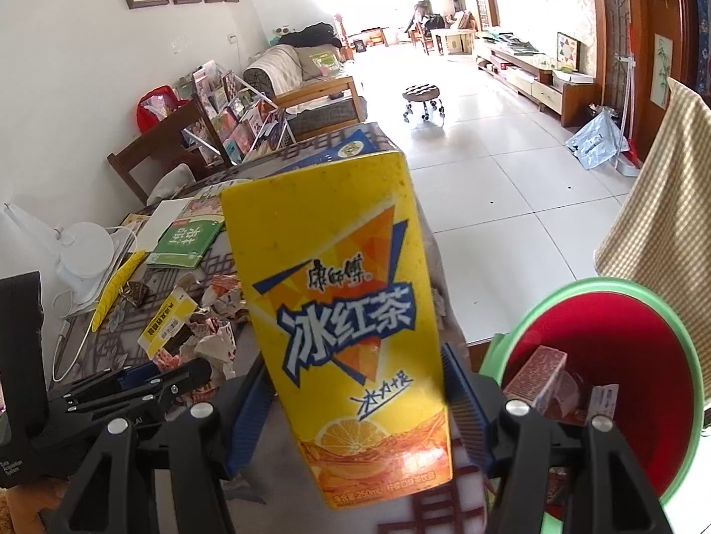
If the photo were rotated 360 degrees, which side would the green book end up on, right or left?
Left
If only the left half of the picture were blacked out, would the green book be mostly blacked out too?
Yes
